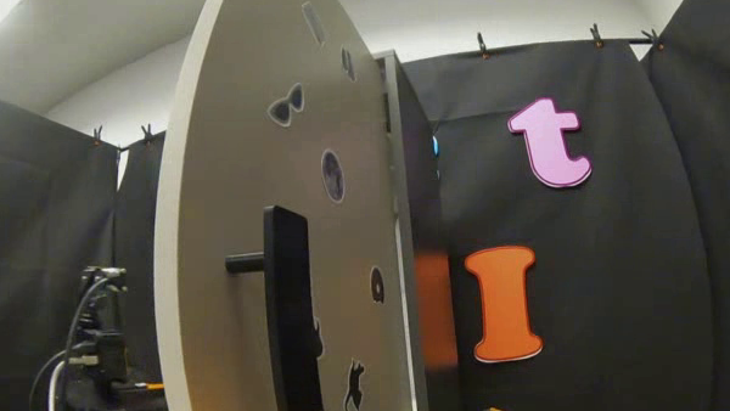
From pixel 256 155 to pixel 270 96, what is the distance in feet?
0.156

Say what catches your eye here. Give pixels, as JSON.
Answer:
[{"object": "open cabinet door", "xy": [302, 276]}]

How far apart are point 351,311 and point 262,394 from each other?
0.137m

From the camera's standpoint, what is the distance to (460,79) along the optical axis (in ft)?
3.258

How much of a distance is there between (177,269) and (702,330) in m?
0.923

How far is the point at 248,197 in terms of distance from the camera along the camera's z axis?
17.5cm

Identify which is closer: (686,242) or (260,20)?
(260,20)

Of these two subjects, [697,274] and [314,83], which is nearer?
[314,83]

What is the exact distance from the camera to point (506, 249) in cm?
78.9

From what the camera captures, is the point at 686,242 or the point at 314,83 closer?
the point at 314,83

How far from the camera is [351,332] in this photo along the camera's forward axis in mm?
268

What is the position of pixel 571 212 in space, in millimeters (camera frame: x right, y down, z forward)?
(446, 9, 765)

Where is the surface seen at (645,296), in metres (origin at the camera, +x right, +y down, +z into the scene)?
(0.580, 0.203, 0.639)

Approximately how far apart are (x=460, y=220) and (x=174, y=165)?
768 mm

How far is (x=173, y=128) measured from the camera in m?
0.141

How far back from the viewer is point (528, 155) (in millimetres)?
842

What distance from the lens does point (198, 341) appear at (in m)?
0.120

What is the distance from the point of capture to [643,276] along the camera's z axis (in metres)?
0.654
